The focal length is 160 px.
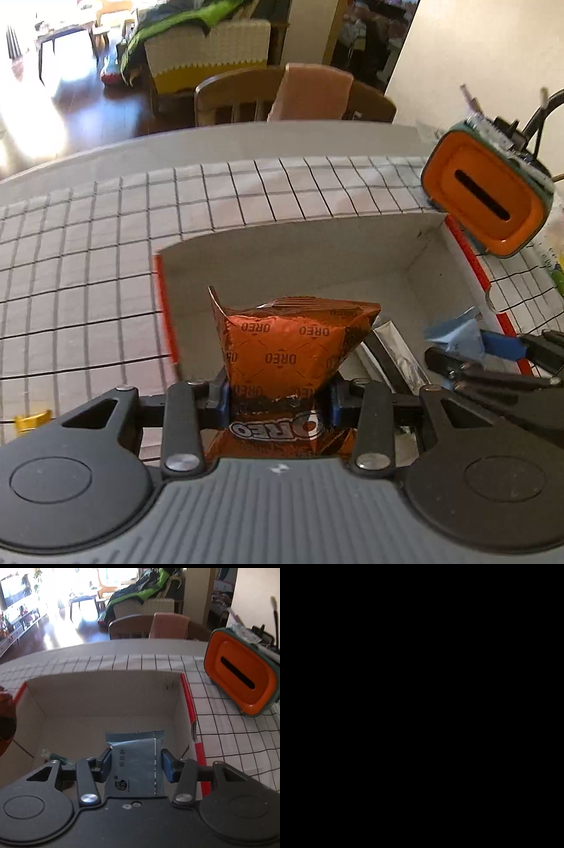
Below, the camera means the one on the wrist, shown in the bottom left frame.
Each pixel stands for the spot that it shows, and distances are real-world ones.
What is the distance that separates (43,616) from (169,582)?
3.313 metres

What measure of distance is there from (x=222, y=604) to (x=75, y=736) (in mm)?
3377

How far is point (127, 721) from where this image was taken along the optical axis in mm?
301

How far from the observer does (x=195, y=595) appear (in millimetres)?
1492

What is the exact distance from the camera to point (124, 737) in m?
0.139

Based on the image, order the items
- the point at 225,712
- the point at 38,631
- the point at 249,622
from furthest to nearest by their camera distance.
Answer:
1. the point at 38,631
2. the point at 249,622
3. the point at 225,712

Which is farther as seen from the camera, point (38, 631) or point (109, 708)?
point (38, 631)

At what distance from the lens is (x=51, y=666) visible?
1.421ft

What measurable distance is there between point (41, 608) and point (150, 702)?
4.248 metres

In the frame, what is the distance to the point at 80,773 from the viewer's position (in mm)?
74

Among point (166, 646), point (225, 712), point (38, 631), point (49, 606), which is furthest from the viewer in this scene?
point (49, 606)

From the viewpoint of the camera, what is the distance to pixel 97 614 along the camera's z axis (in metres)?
2.861

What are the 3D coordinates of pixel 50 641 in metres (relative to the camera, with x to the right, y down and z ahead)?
(-1.523, -1.168, 2.277)

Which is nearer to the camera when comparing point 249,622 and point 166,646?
point 166,646

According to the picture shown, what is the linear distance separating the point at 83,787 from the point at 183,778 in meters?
0.047

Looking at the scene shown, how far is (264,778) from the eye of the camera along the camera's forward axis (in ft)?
0.711

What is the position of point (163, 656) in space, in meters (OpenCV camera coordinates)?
(0.067, -0.149, 0.444)

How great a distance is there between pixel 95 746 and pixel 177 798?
0.774ft

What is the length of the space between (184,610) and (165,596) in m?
0.296

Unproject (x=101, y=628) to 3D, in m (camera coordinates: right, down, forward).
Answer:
(-0.638, -1.319, 2.381)

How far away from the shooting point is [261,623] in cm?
55.6

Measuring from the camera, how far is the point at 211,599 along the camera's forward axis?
151.8cm
